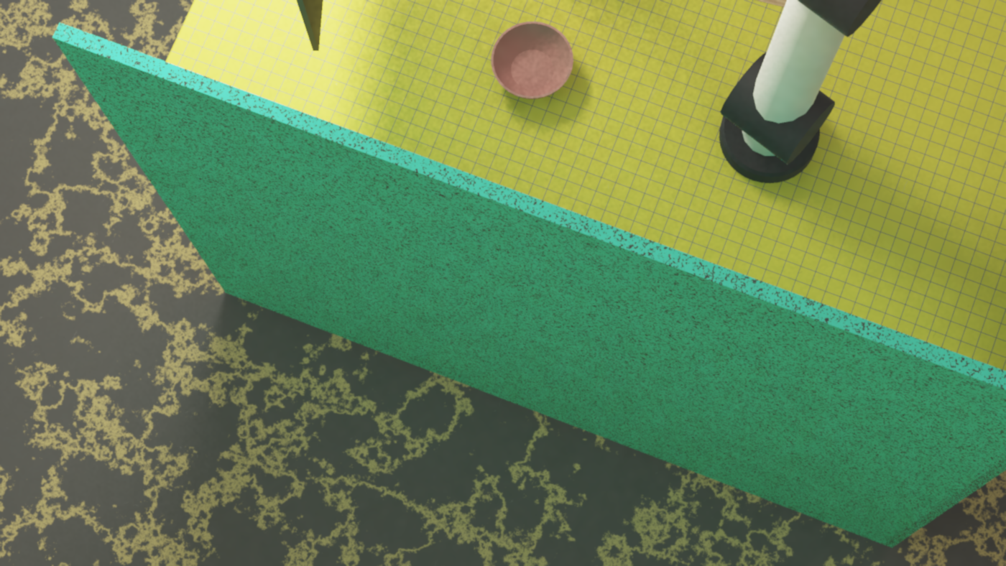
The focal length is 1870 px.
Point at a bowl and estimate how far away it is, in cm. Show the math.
Pixel: (532, 59)
Opposite edges: (504, 32), (560, 88)
Span in pixels = √((560 - 504)² + (88 - 32)²) = 79 px
True span ≈ 10.7 cm
Depth = focal length · true span / span in pixels = 1870 · 10.7 / 79 = 253.3 cm
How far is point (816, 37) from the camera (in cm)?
212.4
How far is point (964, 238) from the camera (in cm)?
245.9
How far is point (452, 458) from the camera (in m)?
3.237
